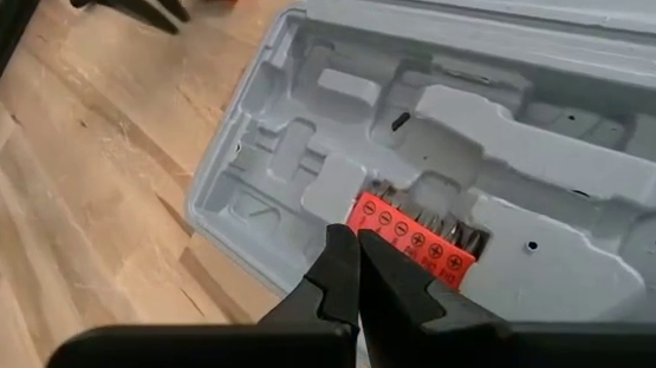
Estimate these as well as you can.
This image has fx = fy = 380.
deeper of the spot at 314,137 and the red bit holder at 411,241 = spot at 314,137
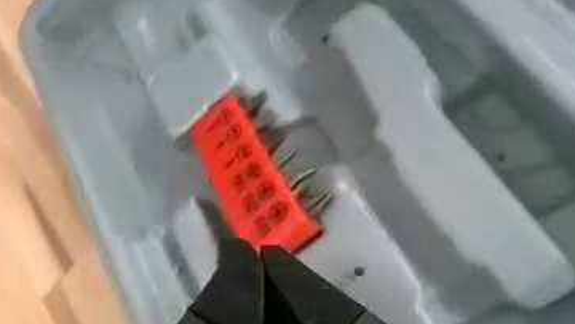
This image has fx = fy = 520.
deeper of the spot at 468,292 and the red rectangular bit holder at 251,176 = red rectangular bit holder at 251,176
